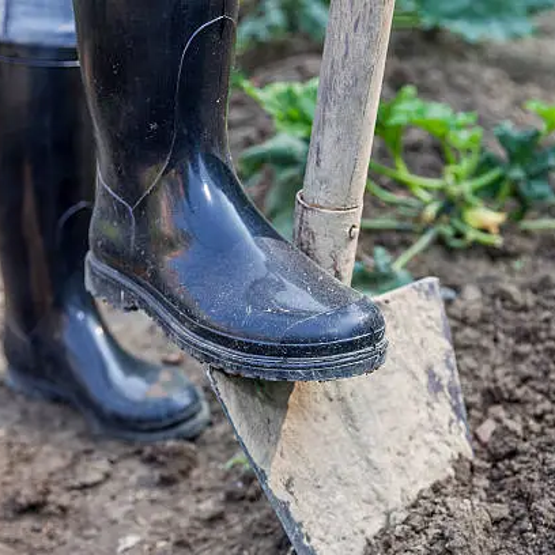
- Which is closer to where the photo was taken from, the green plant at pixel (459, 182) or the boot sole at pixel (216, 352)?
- Of the green plant at pixel (459, 182) and the boot sole at pixel (216, 352), the lower depth value goes to the boot sole.
